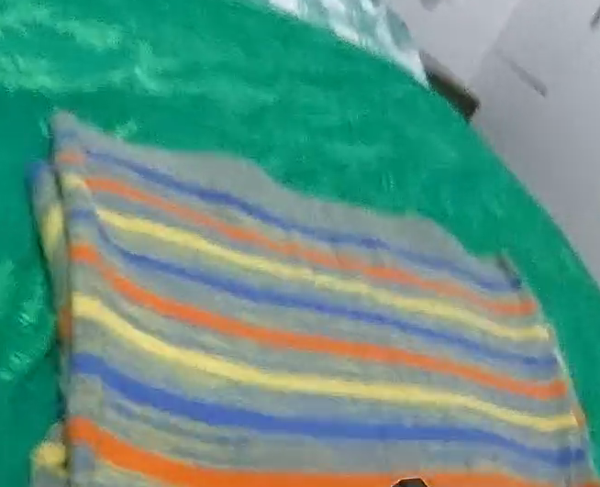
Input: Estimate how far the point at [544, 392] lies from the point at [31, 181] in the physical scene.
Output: 37.9 cm
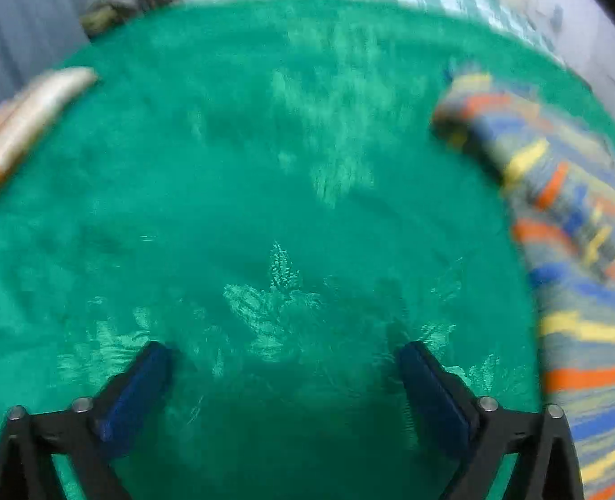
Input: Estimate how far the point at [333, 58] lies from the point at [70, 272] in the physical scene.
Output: 26.0 cm
